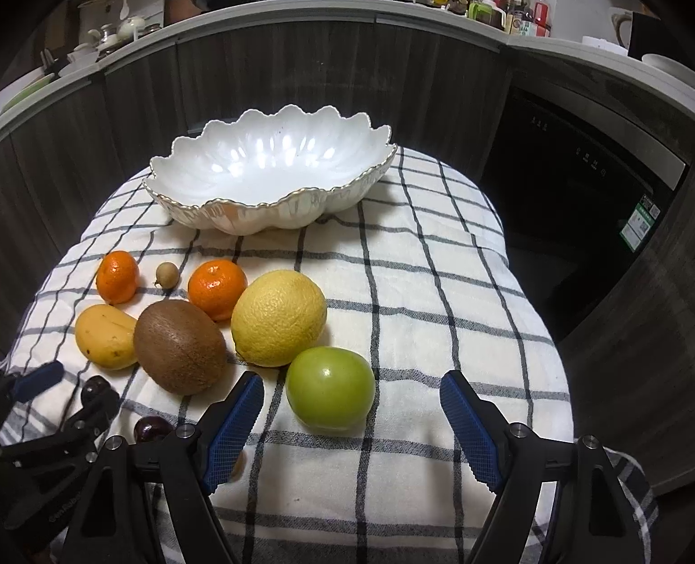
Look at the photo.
### The spot at pixel (547, 426) or the green apple near (331, 388): which one is nearer the camera? Answer in JSON.
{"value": "green apple near (331, 388)"}

### Tell me how far into the scene the spot at pixel (417, 377) sits, measured from the camera. (in inches) Answer in JSON.
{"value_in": 6.8}

### Which is closer: the spot at pixel (278, 425), the spot at pixel (372, 152)? Answer in JSON.
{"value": "spot at pixel (278, 425)"}

### checking depth order, the spot at pixel (190, 362) or the spot at pixel (401, 168) nearer the camera? Answer in JSON.
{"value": "spot at pixel (190, 362)"}

### Estimate the distance from the camera to the spot at pixel (561, 263). (in inches) Answer in JSON.
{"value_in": 17.4}

